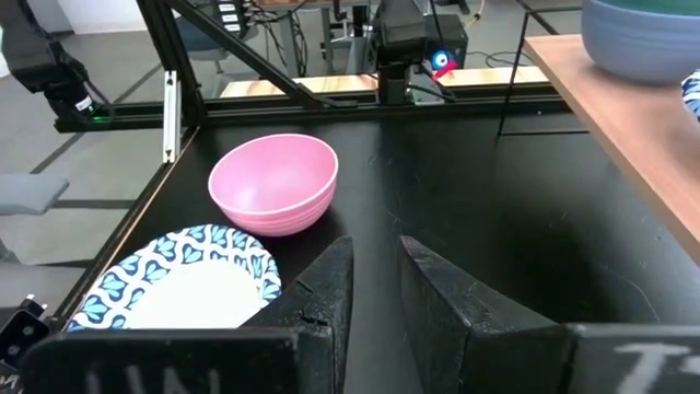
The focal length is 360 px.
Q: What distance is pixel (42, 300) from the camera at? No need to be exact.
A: 36 centimetres
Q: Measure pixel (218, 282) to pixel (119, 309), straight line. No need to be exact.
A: 9 centimetres
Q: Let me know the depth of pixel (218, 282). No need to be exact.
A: 38 centimetres
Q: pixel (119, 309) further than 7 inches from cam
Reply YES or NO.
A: YES
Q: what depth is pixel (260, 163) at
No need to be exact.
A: 47 centimetres
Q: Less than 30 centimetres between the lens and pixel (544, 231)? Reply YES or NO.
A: NO
